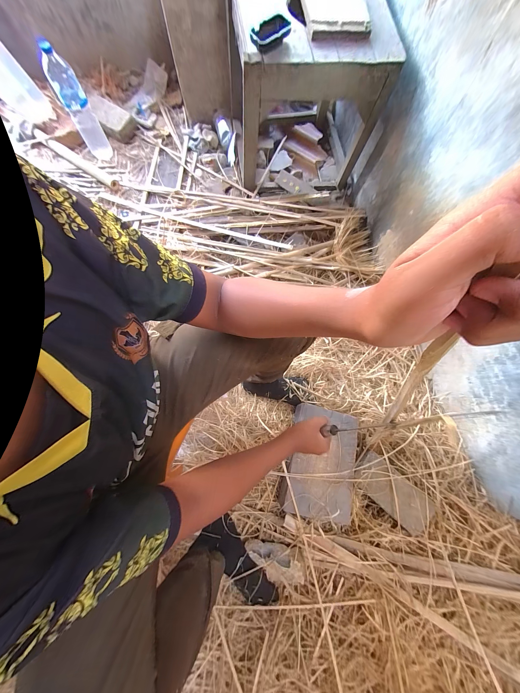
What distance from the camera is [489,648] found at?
513 mm

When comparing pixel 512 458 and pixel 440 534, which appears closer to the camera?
pixel 512 458

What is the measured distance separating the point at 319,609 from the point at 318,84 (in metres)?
1.36

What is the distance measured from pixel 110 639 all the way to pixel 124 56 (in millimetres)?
1709

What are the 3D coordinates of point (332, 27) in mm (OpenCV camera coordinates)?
(177, -772, 537)

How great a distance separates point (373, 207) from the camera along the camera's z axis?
0.88 m

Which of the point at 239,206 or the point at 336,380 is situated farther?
the point at 239,206

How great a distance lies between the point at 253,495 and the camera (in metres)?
0.63

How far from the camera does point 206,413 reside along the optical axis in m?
0.72

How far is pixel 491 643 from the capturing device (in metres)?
0.52

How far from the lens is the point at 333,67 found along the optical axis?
0.58 m

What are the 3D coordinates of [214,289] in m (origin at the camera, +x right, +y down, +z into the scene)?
(-0.065, -0.082, 0.317)

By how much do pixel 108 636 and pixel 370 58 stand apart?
1228mm

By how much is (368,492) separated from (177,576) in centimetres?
49.4

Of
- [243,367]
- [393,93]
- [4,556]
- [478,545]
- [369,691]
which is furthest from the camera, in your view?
[393,93]

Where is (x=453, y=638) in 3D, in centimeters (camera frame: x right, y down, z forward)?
(46.3, 69.7, 52.9)

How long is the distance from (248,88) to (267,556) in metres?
1.23

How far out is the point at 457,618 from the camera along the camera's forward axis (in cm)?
54.0

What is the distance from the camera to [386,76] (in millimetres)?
585

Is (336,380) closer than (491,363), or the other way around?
(491,363)

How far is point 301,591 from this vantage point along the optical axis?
554 millimetres

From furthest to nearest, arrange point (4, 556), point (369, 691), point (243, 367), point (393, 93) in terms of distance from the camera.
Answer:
1. point (393, 93)
2. point (369, 691)
3. point (243, 367)
4. point (4, 556)

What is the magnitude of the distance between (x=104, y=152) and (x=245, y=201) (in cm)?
61.4
